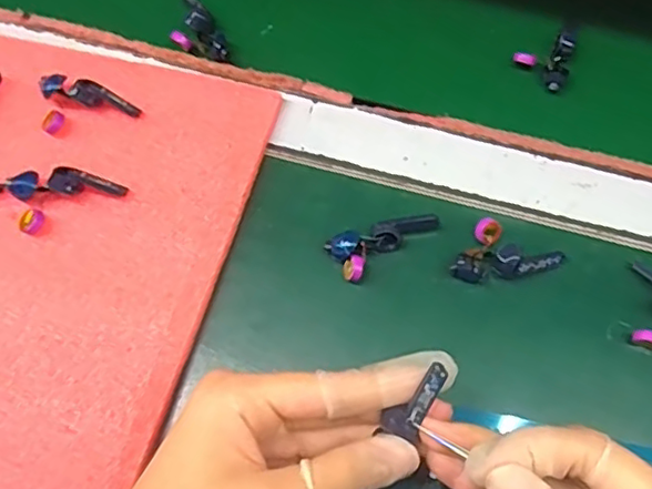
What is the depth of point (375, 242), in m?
0.320
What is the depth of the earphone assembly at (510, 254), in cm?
32.1
